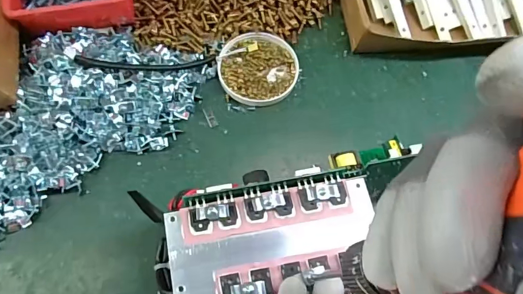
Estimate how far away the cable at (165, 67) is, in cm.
46.8
